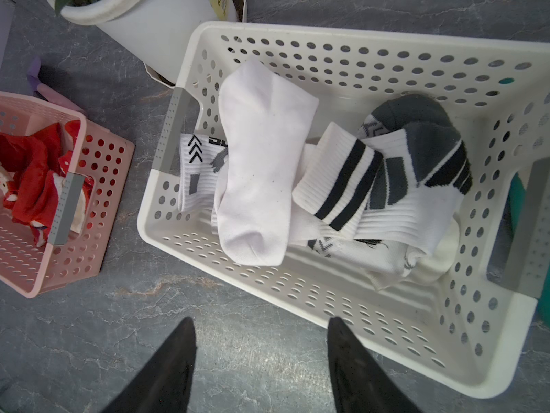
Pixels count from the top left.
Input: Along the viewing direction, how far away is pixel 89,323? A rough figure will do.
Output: Estimated at 32 centimetres.
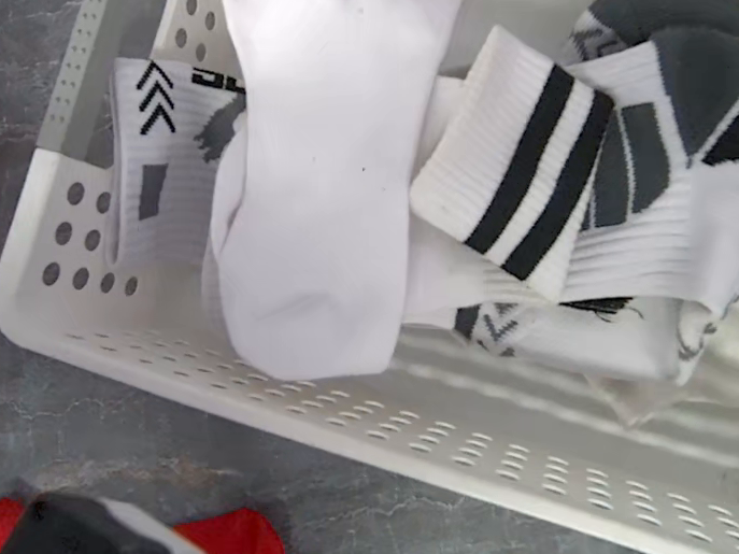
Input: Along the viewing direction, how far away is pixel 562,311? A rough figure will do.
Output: Estimated at 26 centimetres.
